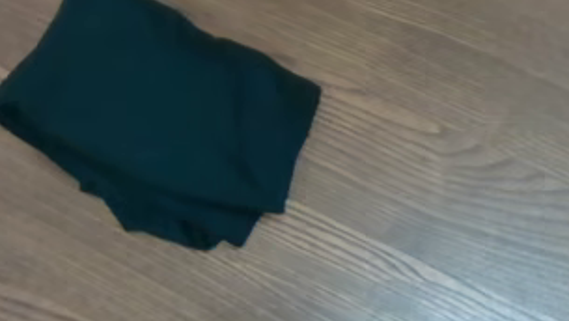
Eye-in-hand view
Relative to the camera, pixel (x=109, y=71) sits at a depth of 51 centimetres.
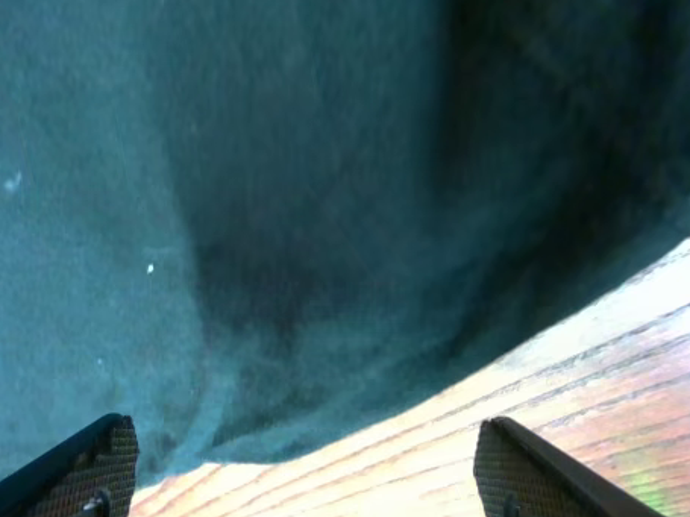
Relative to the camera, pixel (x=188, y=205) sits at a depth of 10 centimetres.
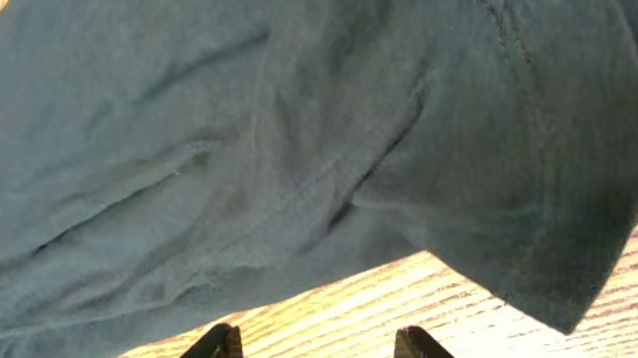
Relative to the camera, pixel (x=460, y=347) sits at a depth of 15 centimetres.
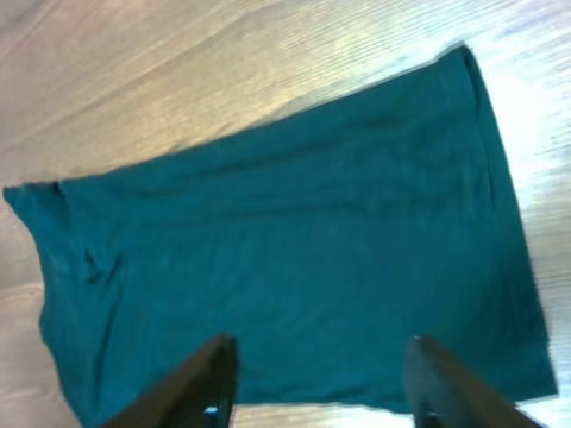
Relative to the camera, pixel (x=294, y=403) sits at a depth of 41 centimetres.
